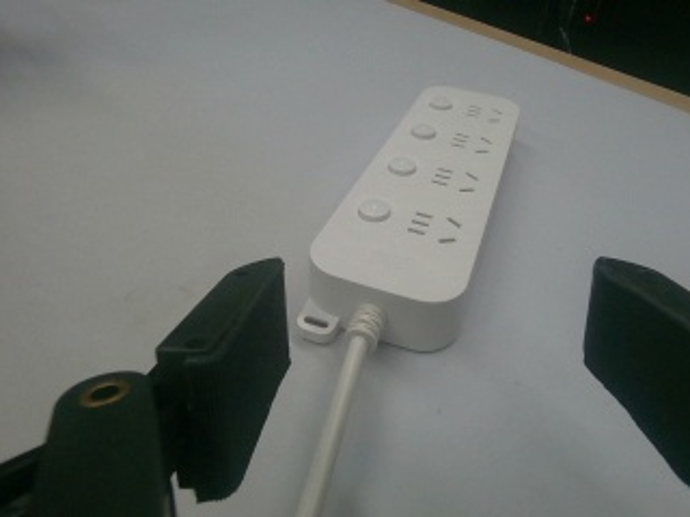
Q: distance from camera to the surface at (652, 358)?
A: Maybe 7.6 cm.
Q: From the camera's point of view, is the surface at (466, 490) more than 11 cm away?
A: yes
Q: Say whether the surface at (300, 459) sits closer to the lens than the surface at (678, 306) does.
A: no
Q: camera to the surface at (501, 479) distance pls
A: Maybe 15.8 cm.
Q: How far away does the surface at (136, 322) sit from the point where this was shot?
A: Looks like 20.5 cm.
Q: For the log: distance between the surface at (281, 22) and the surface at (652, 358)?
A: approx 53.1 cm
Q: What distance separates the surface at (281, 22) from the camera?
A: 51.4 cm.
